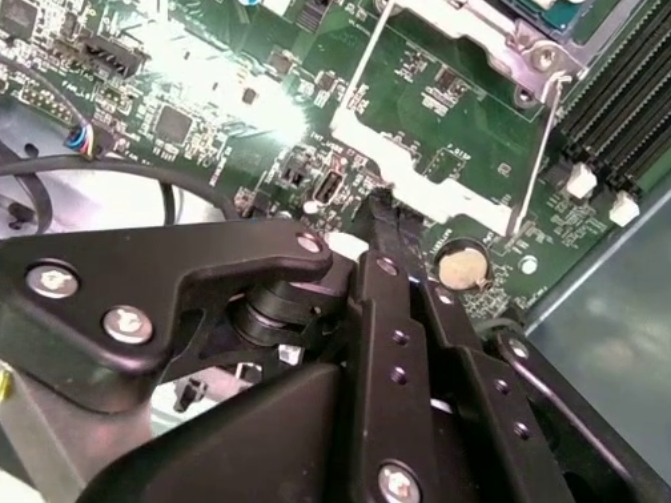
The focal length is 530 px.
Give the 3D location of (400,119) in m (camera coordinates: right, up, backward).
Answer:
(0.023, 0.046, -0.188)

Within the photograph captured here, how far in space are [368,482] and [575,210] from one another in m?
0.172

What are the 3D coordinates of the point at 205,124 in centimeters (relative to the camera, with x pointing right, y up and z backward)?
(-4.7, 4.6, -19.2)

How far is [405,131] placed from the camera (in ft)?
0.623

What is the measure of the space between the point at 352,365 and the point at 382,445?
0.020 metres

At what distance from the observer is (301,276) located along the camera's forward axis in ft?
0.360

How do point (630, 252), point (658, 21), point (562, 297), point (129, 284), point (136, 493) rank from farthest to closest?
point (562, 297) > point (630, 252) > point (658, 21) > point (129, 284) > point (136, 493)

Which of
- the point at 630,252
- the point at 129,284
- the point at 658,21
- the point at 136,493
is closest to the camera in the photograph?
the point at 136,493

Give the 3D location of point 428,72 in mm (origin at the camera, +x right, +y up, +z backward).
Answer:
(31, 60, -179)

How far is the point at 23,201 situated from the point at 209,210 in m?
0.082

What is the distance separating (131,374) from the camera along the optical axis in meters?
0.066

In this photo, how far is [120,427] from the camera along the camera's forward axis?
6.8 centimetres

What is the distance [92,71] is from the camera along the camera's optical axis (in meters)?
0.185

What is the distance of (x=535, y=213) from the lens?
203 mm

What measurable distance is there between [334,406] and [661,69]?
0.163 m

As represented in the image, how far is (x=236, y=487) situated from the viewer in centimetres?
6.0

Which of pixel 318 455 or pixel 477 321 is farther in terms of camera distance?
pixel 477 321

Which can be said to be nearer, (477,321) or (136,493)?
(136,493)

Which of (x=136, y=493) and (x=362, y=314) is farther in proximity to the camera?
(x=362, y=314)

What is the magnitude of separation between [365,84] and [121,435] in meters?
0.146

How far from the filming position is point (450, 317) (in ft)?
0.389

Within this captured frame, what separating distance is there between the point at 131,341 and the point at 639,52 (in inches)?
7.00

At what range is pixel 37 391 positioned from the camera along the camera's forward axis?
0.067 m
